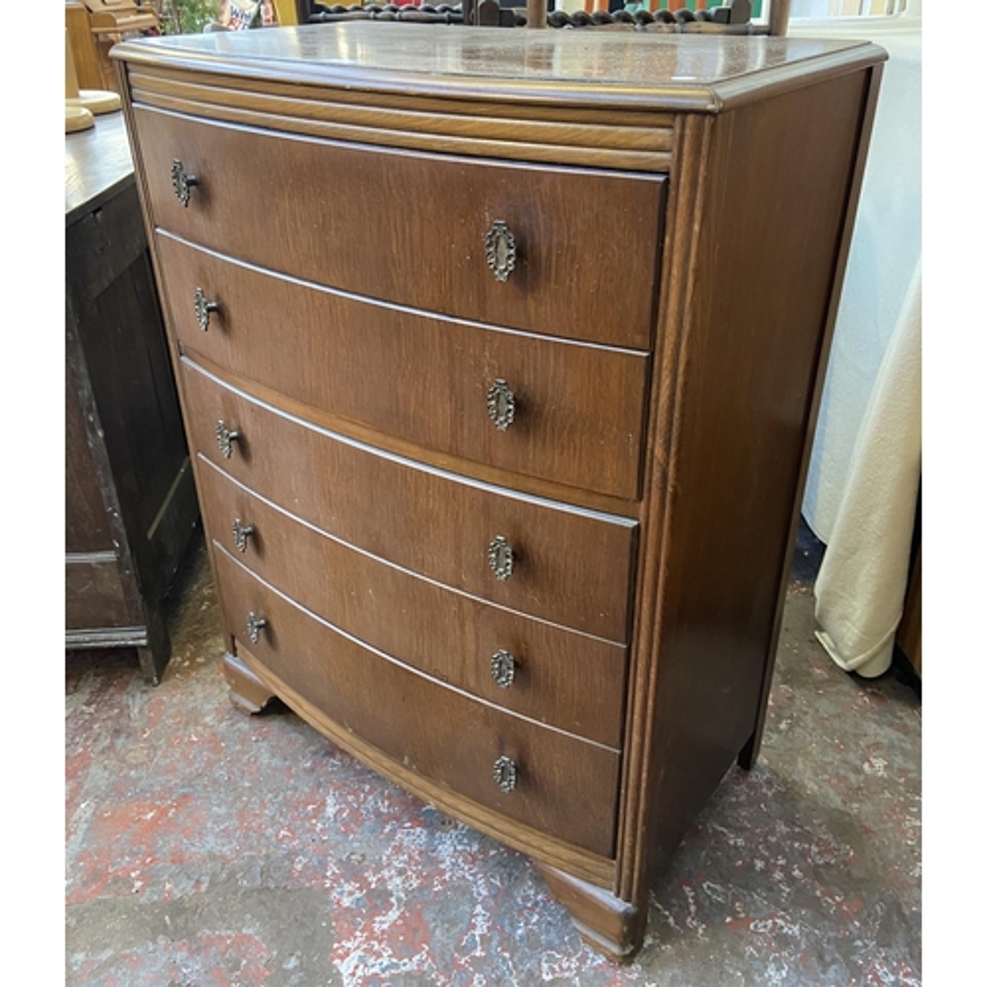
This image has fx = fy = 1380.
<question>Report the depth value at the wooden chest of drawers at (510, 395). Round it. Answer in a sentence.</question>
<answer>The wooden chest of drawers at (510, 395) appears at a camera distance of 1.6 m.</answer>
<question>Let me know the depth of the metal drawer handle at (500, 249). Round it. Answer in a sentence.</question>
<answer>The metal drawer handle at (500, 249) lies at roughly 1.5 m from the camera.</answer>
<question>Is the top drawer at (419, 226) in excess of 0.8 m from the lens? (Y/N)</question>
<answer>Y</answer>
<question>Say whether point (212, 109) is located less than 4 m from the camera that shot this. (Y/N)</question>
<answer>Y</answer>
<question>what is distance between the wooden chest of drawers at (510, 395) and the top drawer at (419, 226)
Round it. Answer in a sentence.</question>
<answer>Going straight from the wooden chest of drawers at (510, 395) to the top drawer at (419, 226) covers 0.2 m.</answer>
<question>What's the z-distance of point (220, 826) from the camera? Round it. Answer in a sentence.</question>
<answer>The distance from the camera to point (220, 826) is 2.2 m.</answer>
